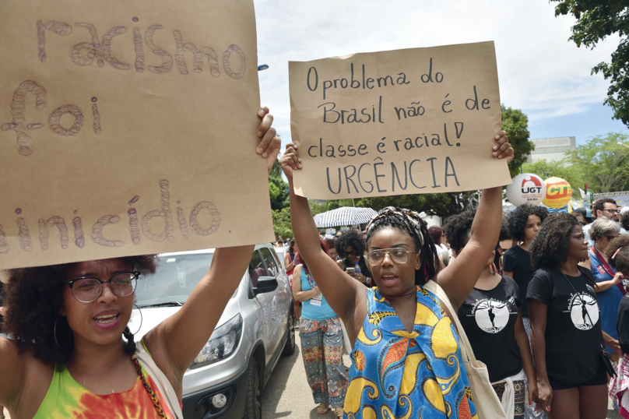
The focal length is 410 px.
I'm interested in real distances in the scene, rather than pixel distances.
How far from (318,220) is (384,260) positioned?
1194 cm

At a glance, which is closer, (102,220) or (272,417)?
(102,220)

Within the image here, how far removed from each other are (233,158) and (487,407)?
163 centimetres

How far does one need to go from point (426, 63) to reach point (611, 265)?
3236 mm

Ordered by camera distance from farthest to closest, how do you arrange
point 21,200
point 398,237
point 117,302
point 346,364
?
point 346,364, point 398,237, point 117,302, point 21,200

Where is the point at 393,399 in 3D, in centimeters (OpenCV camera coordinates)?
(34, 82, 175)

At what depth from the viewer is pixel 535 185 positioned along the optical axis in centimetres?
1152

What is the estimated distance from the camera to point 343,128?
6.72 ft

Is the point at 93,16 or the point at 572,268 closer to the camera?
the point at 93,16

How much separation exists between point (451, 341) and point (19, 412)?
1684mm

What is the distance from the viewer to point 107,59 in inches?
54.9

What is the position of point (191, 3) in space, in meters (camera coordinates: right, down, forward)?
(-0.46, -0.77, 1.52)

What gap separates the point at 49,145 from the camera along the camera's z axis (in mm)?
1310

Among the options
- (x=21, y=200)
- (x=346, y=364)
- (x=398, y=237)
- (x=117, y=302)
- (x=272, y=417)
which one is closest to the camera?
(x=21, y=200)

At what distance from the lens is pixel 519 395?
115 inches

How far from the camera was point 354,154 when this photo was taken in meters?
2.05

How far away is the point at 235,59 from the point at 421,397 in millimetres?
1605

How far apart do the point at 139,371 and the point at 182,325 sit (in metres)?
0.22

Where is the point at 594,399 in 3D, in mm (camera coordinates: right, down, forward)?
(2057, 1399, 2984)

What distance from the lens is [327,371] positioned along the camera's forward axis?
4668 mm

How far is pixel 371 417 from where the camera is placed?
178 cm

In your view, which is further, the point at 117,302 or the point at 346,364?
the point at 346,364

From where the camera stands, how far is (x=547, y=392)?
116 inches
